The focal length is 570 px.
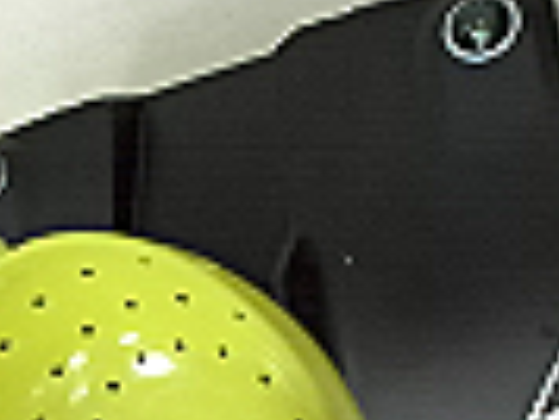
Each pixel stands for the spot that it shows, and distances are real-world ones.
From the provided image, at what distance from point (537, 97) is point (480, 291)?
0.476 ft

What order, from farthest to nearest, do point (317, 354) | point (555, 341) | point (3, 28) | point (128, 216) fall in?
point (3, 28)
point (128, 216)
point (555, 341)
point (317, 354)

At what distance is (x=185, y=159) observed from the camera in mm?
598

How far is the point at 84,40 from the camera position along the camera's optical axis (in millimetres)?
907

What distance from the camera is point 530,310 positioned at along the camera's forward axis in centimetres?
38.5

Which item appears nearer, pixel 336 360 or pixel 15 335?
pixel 15 335

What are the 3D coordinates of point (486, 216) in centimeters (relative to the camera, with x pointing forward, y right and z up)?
(41.2, 14.8, -0.5)

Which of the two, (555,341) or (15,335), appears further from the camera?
(555,341)

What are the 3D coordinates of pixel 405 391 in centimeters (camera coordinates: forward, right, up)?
(40.3, 9.0, -13.1)

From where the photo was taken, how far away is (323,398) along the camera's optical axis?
0.14 meters

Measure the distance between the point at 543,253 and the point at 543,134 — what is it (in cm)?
8.5

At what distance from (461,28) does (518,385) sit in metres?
0.26

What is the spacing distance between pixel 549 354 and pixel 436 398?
0.261 ft

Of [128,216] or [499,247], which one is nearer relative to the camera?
[499,247]

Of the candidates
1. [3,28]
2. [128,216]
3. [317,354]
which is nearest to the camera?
[317,354]

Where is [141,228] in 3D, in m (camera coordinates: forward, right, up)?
(0.597, -0.146, -0.020)

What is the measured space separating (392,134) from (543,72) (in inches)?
4.44

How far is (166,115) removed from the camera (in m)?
0.63

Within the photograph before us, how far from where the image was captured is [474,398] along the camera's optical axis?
0.38 meters

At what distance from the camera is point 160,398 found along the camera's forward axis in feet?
0.50

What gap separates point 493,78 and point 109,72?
61.1 centimetres

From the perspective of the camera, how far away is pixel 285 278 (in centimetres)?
45.4

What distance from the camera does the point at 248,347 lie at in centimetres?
14.4
